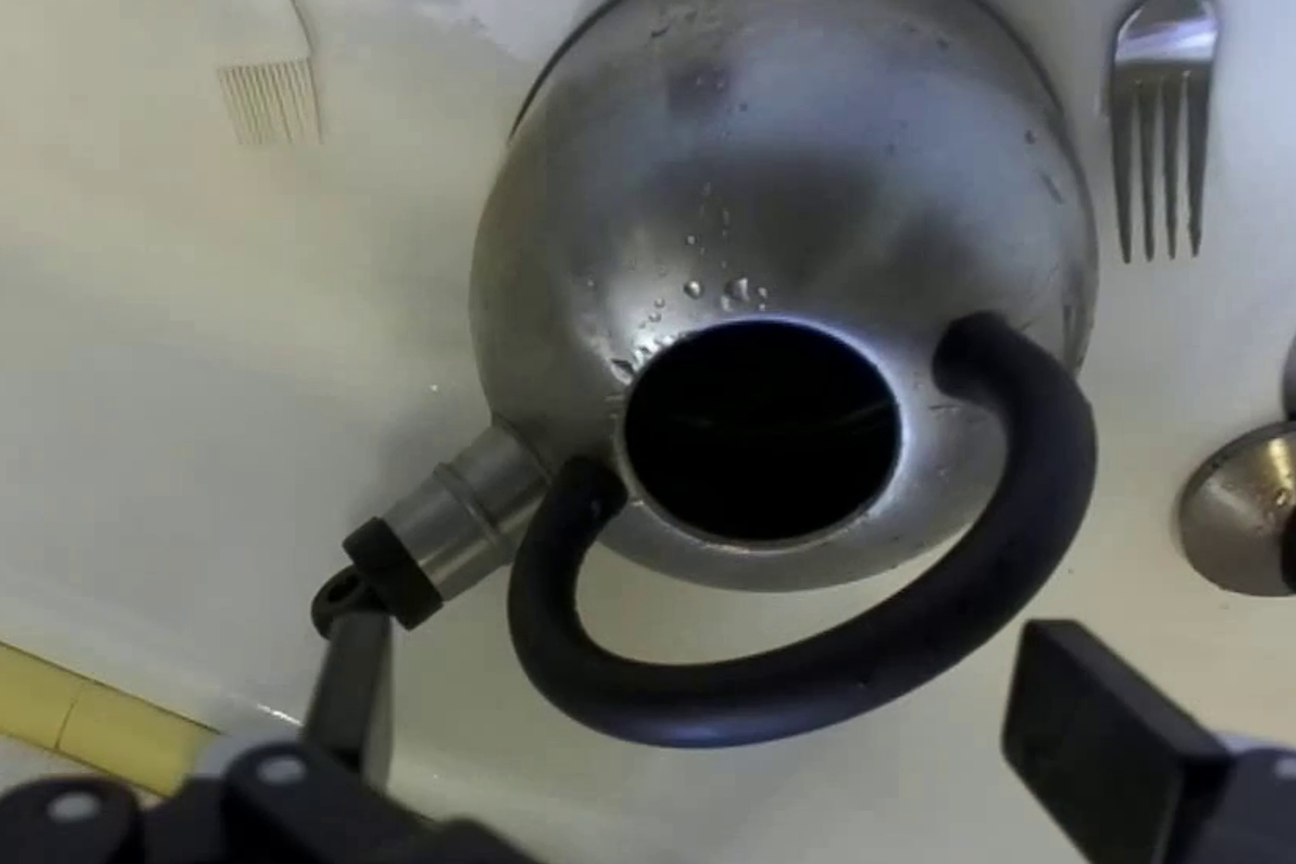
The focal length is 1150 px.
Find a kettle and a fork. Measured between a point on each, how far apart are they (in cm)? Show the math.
Kettle: pixel (801, 175), depth ~ 28.6 cm
Fork: pixel (1169, 126), depth ~ 34.9 cm
Offset across the image ~ 13.3 cm
Depth offset = 34.9 - 28.6 = 6.3 cm
Total distance = sqrt(offset across the image**2 + depth offset**2) = sqrt(13.3**2 + 6.3**2) = 14.7 cm
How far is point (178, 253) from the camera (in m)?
0.46
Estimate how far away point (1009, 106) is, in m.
0.29
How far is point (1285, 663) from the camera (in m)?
0.47
